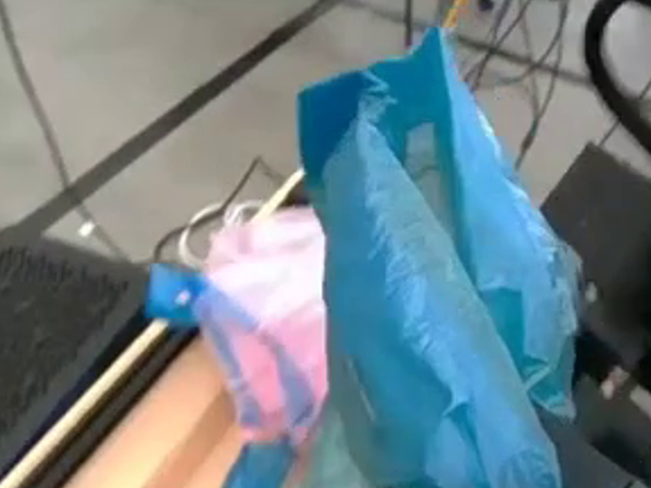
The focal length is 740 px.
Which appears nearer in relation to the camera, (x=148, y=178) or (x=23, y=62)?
(x=148, y=178)

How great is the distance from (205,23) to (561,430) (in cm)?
284.7

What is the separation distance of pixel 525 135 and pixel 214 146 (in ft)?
3.248

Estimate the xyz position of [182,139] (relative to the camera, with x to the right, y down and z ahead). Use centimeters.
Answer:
(-40.6, -30.1, 225.5)

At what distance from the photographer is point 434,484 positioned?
70 mm

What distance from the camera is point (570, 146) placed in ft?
7.802

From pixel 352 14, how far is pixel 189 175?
1158mm

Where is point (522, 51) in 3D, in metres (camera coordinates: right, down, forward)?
(0.748, -0.725, 2.746)

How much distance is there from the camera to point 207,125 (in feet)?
7.589

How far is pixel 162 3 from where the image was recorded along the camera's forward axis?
286.6 centimetres

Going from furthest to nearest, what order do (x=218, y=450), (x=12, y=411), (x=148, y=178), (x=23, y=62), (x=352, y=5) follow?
(x=352, y=5)
(x=23, y=62)
(x=148, y=178)
(x=12, y=411)
(x=218, y=450)

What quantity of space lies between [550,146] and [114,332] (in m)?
1.790

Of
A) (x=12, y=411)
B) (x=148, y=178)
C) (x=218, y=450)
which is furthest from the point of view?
(x=148, y=178)

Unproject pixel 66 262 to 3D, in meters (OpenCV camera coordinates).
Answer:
(-0.339, 0.027, 1.036)

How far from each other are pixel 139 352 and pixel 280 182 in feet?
4.857

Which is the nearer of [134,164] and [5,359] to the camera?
[5,359]

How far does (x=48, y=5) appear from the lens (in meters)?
2.783

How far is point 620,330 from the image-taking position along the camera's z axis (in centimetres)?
24.2

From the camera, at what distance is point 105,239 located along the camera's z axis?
6.310 feet

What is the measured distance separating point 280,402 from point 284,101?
199.5cm

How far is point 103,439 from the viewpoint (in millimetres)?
616

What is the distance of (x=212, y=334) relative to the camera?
528 mm

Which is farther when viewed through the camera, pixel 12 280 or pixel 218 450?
pixel 12 280
